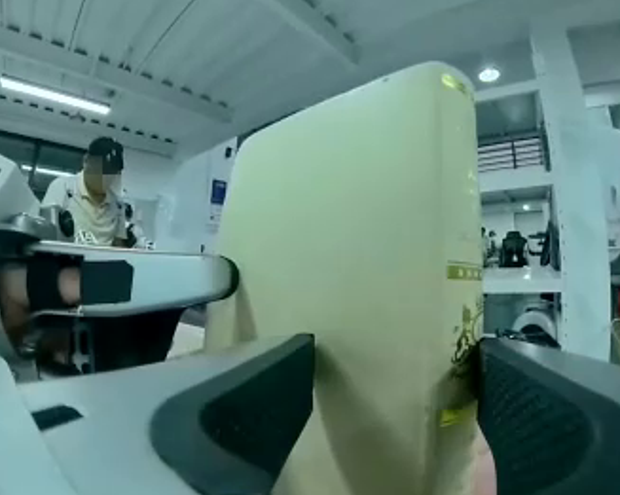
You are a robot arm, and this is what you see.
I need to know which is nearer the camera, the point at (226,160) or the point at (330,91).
point at (330,91)

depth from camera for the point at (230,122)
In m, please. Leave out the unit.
3.42

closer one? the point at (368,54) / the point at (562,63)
point at (562,63)

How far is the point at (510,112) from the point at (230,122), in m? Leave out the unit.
3.21

